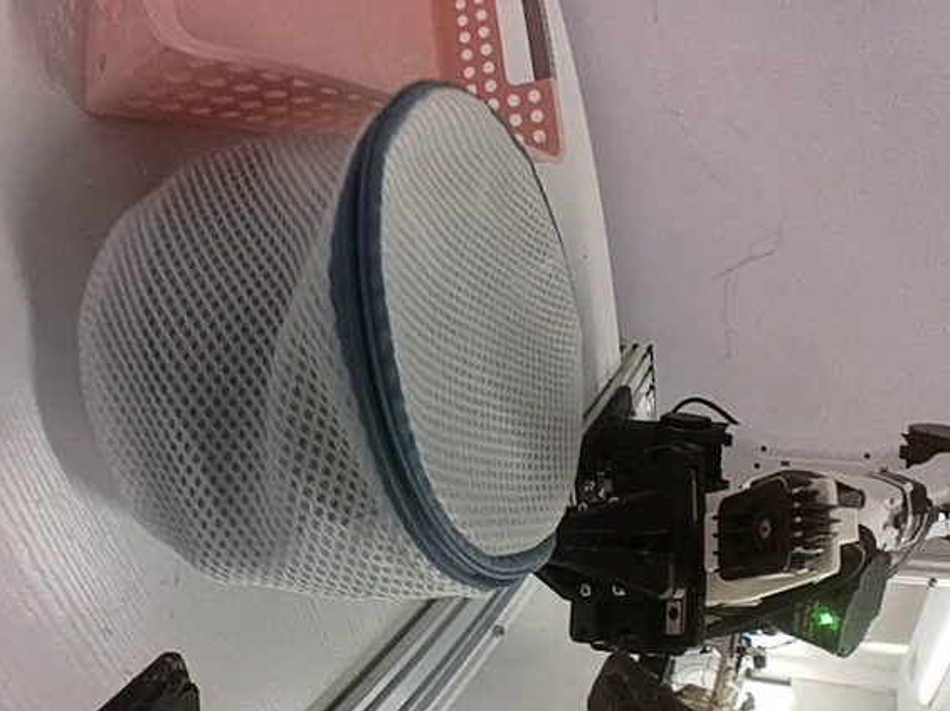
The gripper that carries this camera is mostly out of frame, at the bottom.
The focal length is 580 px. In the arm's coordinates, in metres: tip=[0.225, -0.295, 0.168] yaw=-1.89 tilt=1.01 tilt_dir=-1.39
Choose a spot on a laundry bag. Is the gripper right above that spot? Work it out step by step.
Laundry bag: pixel (332, 360)
Going straight down, the gripper lands at: (50, 525)
Error right in the image ~ 0.023 m
Error up in the image ~ 0.059 m
Image right, in the arm's axes = (cos(yaw), sin(yaw)) = (cos(-1.89), sin(-1.89)) = (-0.314, -0.949)
Image up, in the arm's axes = (-sin(yaw), cos(yaw)) = (0.949, -0.314)
Move = error right * image right + error up * image up = 0.023 * (-0.314, -0.949) + 0.059 * (0.949, -0.314) = (0.049, -0.040) m
Goal = tip + move = (0.225, -0.295) + (0.049, -0.040) = (0.274, -0.335) m
Length of the move = sqrt(0.049**2 + (-0.040)**2) = 0.063 m
Lined up (within 0.02 m)? 0.063 >= 0.02, so no
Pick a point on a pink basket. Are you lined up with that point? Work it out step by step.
Pink basket: pixel (253, 66)
Going straight down, the gripper lands at: (50, 525)
Error right in the image ~ 0.030 m
Error up in the image ~ 0.155 m
Image right, in the arm's axes = (cos(yaw), sin(yaw)) = (cos(-1.89), sin(-1.89)) = (-0.314, -0.949)
Image up, in the arm's axes = (-sin(yaw), cos(yaw)) = (0.949, -0.314)
Move = error right * image right + error up * image up = 0.030 * (-0.314, -0.949) + 0.155 * (0.949, -0.314) = (0.138, -0.077) m
Goal = tip + move = (0.225, -0.295) + (0.138, -0.077) = (0.363, -0.372) m
Length of the move = sqrt(0.138**2 + (-0.077)**2) = 0.158 m
Lined up (within 0.02 m)? 0.158 >= 0.02, so no
